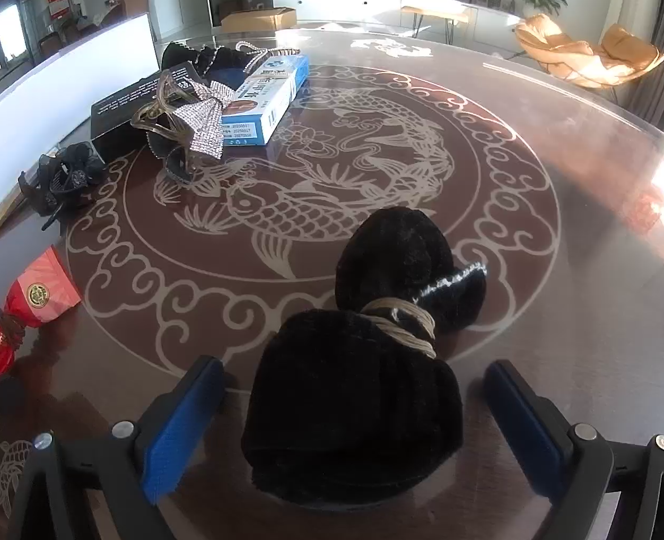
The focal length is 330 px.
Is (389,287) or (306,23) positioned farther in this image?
(306,23)

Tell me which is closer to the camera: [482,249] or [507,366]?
[507,366]

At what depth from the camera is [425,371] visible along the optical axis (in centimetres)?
8.2

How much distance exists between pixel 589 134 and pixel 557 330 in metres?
0.259

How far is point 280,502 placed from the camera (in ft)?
0.291

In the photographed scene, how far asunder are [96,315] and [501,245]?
20.9 cm

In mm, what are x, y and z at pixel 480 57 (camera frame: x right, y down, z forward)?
(205, -302, 355)

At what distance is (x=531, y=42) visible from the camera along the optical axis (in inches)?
47.14

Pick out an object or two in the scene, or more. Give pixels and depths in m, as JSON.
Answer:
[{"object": "rhinestone bow clip", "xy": [186, 122], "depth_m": 0.162}, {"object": "black fuzzy pouch", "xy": [373, 372], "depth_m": 0.078}]

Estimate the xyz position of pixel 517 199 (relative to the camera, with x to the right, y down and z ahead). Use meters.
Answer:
(0.111, -0.043, 0.171)

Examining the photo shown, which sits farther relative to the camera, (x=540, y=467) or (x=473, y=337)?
(x=473, y=337)

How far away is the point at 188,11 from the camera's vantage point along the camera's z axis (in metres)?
2.884

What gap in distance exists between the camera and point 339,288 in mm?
114

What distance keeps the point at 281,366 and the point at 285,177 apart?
0.131 meters

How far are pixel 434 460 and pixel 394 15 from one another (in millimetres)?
2887

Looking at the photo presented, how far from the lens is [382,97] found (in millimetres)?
252

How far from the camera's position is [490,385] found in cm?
10.0

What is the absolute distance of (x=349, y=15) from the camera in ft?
7.006
